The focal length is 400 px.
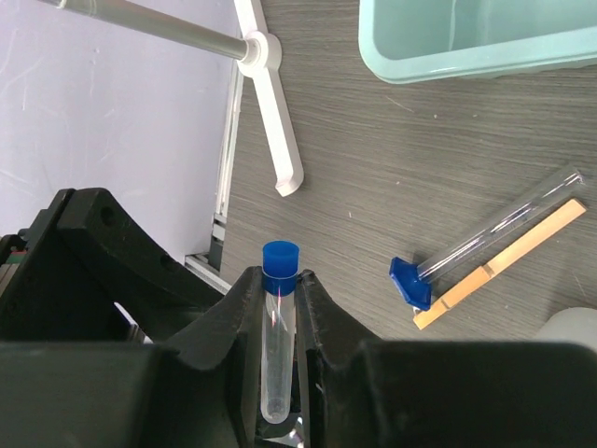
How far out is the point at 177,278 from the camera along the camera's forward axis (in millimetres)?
163

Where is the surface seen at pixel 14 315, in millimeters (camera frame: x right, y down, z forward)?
(-87, 28, 119)

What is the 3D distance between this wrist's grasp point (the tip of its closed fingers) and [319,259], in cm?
35.0

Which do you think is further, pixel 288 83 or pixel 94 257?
pixel 288 83

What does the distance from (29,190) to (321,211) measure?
1.186 ft

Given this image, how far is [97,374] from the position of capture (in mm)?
32

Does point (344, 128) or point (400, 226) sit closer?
point (400, 226)

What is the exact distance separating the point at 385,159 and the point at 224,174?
0.926ft

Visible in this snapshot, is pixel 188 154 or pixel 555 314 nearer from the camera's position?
pixel 555 314

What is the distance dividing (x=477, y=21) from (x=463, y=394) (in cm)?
38.8

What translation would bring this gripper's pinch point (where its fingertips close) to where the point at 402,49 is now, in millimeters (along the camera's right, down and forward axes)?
(79, -140, 130)

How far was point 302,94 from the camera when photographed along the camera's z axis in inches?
19.46

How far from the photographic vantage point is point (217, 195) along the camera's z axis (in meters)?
0.644

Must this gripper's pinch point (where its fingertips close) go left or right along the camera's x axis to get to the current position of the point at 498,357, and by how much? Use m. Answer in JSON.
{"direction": "right", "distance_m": 0.024}

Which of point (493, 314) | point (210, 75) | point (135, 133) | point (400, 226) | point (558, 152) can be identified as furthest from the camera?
point (210, 75)

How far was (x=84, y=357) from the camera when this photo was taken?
32 mm

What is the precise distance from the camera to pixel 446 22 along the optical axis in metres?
0.326

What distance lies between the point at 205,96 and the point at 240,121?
0.316 ft

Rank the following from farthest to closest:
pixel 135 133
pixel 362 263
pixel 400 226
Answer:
pixel 135 133 > pixel 362 263 > pixel 400 226

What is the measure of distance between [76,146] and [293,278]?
1.599 ft

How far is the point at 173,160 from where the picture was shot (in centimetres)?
62.1

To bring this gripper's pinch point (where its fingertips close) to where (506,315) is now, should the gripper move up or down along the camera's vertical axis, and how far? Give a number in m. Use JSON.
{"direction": "down", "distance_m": 0.060}

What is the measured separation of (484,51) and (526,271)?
8.01 inches

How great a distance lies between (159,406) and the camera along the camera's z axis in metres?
0.039

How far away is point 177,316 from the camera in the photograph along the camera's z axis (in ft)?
0.548

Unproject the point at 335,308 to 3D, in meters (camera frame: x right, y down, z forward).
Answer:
(0.009, 0.021, 0.102)

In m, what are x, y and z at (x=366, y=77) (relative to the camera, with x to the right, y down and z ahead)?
(0.072, -0.155, 0.433)
